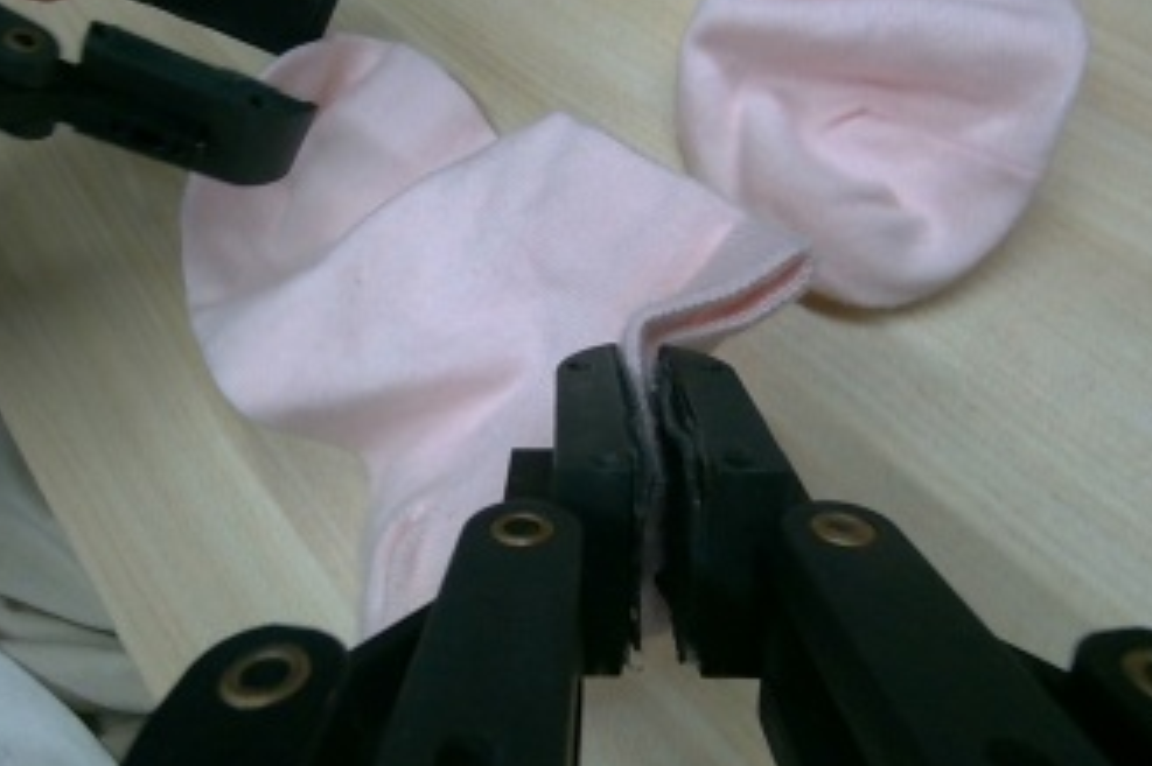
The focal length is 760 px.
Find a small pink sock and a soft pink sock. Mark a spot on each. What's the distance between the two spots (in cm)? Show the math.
Small pink sock: pixel (887, 57), depth: about 13.9 cm
Soft pink sock: pixel (446, 253), depth: about 12.7 cm
Offset across the image: about 8.7 cm
Depth offset = 13.9 - 12.7 = 1.2 cm
Distance = sqrt(offset across the image^2 + depth offset^2) = sqrt(8.7^2 + 1.2^2) = 8.8 cm
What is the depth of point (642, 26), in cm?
18.0
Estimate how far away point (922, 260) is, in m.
0.14
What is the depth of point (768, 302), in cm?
11.2
